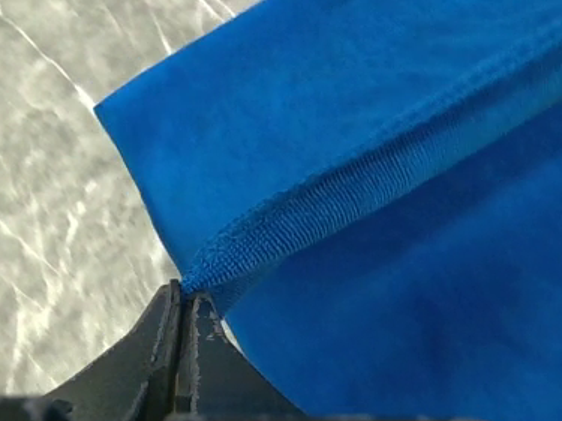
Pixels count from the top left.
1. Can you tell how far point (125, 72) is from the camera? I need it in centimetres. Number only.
37.1
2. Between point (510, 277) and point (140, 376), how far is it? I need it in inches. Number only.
11.6
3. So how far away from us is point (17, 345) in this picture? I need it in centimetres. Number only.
33.3
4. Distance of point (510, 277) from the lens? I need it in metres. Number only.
0.341
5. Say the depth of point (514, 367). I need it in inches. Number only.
13.0
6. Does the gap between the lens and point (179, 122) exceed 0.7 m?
No.
